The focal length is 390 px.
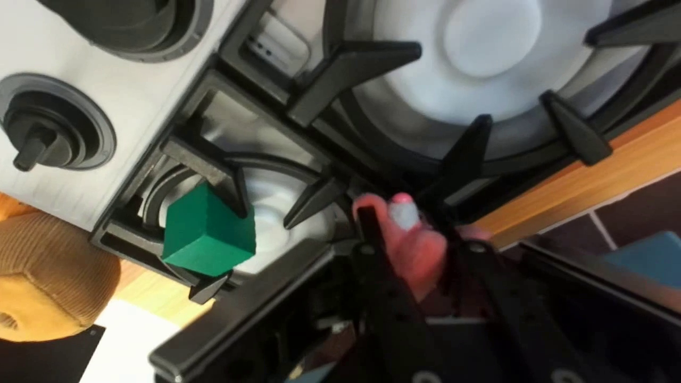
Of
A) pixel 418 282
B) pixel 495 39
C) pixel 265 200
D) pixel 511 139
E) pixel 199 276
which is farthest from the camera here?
pixel 199 276

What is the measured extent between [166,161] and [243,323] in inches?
4.37

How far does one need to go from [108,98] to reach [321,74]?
0.095m

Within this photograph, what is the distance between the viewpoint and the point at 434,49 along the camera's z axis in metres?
0.134

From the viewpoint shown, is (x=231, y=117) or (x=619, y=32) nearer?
(x=619, y=32)

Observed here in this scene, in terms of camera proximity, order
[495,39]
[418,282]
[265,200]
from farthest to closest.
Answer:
[265,200] → [495,39] → [418,282]

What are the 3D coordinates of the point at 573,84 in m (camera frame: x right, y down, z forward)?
(0.083, -0.038, 0.139)

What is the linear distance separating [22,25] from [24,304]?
0.457 feet

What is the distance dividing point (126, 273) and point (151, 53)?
0.600 feet

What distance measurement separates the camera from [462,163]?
152mm

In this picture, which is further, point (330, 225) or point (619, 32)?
point (330, 225)

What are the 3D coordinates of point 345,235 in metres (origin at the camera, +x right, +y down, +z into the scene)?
(0.003, 0.023, 0.208)

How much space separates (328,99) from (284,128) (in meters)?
0.026

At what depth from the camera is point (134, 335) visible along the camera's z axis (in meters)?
0.337

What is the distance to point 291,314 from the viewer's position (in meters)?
0.097

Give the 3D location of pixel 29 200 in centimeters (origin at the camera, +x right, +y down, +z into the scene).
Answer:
(-16.4, 0.5, 20.7)

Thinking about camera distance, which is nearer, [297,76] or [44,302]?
[297,76]

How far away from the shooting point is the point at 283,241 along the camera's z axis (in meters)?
0.208

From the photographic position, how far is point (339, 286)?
0.114 metres

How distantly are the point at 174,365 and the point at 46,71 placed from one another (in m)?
0.143

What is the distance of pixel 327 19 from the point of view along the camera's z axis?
0.131 meters

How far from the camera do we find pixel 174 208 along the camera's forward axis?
0.610 feet

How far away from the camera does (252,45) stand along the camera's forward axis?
14.7 cm
